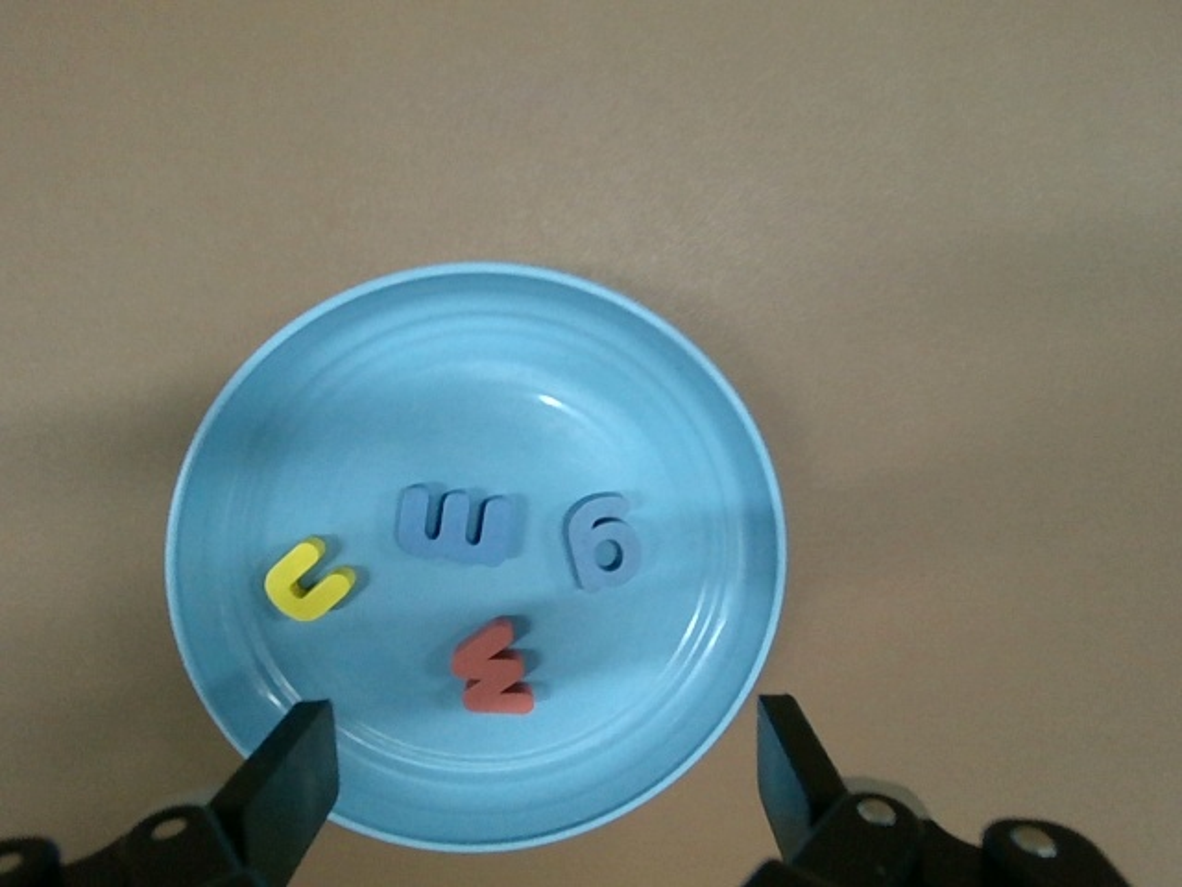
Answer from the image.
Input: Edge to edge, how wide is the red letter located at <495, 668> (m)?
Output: Around 0.023 metres
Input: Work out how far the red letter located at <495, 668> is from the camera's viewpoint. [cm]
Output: Around 24.8 centimetres
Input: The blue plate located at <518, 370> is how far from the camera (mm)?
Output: Around 239 millimetres
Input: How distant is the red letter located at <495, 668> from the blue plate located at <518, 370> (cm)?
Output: Around 10.3 centimetres
